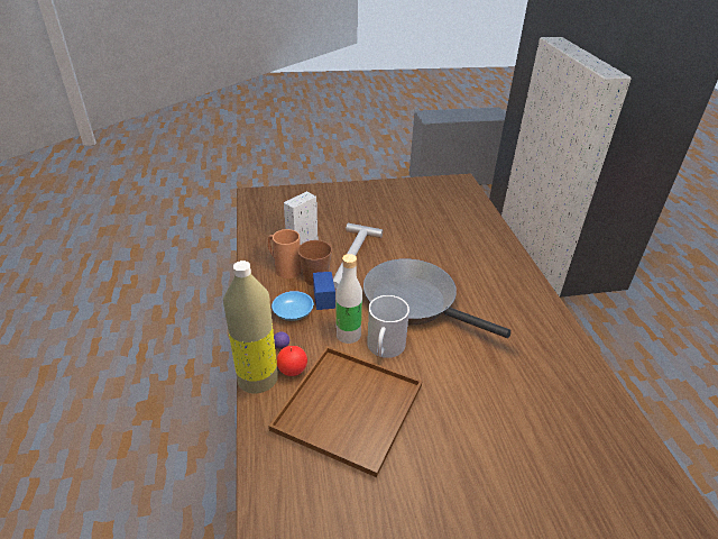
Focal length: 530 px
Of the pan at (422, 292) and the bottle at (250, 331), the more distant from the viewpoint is the pan.
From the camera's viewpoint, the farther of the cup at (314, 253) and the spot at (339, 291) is the cup at (314, 253).
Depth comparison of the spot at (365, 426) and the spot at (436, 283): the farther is the spot at (436, 283).
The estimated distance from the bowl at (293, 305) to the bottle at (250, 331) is 0.33 m.
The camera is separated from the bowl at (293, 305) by 1.37 m.
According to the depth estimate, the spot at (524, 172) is 2.29 m from the camera.
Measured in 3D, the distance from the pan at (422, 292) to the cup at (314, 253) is 0.31 m.
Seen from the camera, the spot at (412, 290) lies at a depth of 1.43 m.
